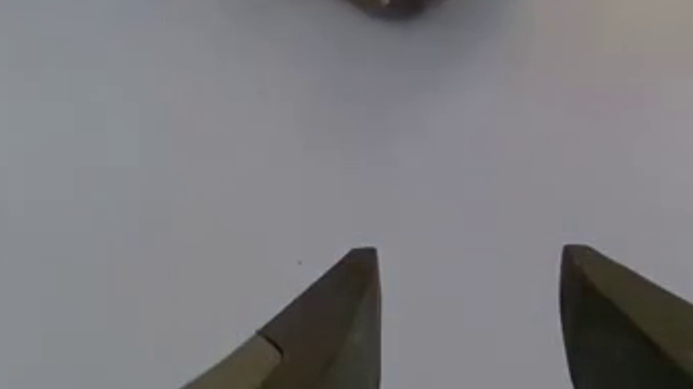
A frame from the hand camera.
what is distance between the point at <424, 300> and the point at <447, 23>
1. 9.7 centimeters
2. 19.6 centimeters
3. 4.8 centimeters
2. 19.6 centimeters
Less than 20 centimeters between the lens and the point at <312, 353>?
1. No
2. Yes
2. Yes
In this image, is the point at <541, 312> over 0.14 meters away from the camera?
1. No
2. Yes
2. Yes
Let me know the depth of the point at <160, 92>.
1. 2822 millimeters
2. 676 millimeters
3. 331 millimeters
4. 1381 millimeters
3. 331 millimeters
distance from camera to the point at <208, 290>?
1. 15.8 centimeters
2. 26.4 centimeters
2. 26.4 centimeters
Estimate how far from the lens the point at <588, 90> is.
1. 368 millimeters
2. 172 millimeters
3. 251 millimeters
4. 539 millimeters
1. 368 millimeters
